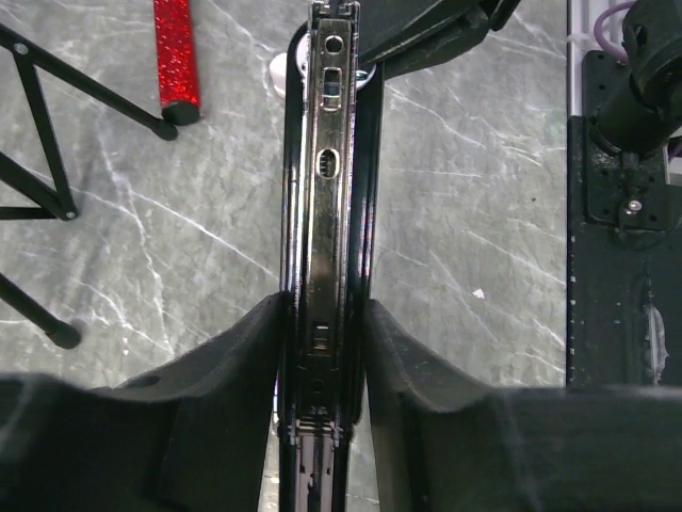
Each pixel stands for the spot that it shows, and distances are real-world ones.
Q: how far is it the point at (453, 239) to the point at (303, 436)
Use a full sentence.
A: The vector from the point at (453, 239) to the point at (303, 436) has a length of 27.4 cm.
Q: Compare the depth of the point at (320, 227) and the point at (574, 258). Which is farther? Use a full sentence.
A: Between the point at (320, 227) and the point at (574, 258), the more distant from the lens is the point at (574, 258).
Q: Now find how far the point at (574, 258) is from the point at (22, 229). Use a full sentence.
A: The 3D distance between the point at (22, 229) and the point at (574, 258) comes to 51.5 cm.
